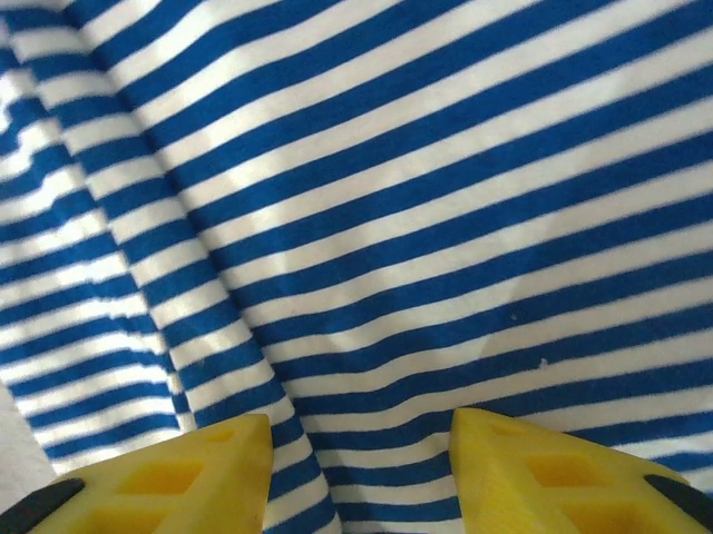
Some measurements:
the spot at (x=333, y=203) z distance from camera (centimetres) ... 8.6
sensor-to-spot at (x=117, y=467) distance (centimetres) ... 6.8
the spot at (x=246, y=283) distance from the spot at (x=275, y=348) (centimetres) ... 1.6
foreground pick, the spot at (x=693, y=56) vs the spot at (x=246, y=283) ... spot at (x=693, y=56)
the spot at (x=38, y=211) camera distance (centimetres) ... 10.1
